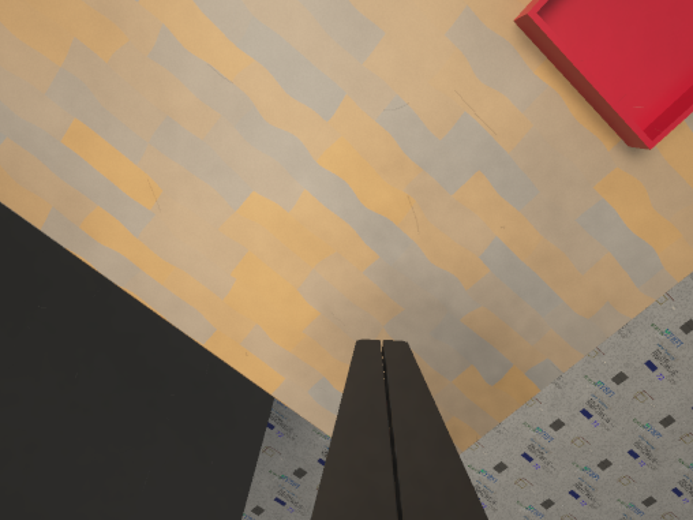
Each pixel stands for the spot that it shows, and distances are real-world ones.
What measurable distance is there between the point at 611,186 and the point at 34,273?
2.054 feet

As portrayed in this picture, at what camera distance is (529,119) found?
0.642ft

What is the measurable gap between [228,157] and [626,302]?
227 millimetres

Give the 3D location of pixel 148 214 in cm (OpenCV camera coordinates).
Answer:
(-10.5, -2.4, 21.5)

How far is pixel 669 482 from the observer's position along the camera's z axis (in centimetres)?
112.4

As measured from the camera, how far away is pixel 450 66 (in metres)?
0.188

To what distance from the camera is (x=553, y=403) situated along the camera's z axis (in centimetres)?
104.1

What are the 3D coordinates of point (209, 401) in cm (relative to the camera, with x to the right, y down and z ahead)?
(-19.1, 19.7, 57.7)

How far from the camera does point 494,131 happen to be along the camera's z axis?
198mm

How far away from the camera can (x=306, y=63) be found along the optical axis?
188 mm

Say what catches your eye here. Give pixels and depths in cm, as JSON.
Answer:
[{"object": "tray", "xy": [658, 17], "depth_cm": 17.7}]

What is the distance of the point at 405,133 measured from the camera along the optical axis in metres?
0.199

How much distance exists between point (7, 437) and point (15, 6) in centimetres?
37.7

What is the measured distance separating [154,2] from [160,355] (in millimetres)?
498

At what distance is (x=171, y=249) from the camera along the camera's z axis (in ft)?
0.728
